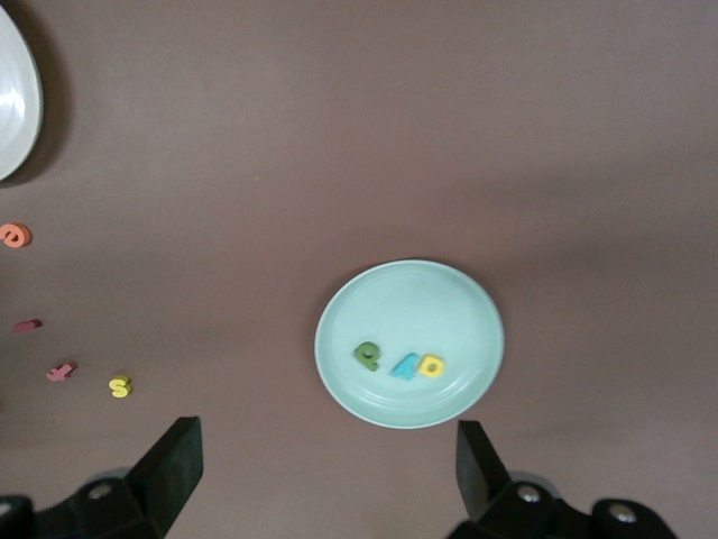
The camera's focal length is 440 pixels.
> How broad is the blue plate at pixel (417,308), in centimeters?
19.8 cm
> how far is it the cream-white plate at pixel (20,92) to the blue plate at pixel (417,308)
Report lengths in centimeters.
43.8 cm
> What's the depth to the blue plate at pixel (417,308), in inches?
18.4 in
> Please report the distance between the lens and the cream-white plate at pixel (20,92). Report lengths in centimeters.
40.5 cm
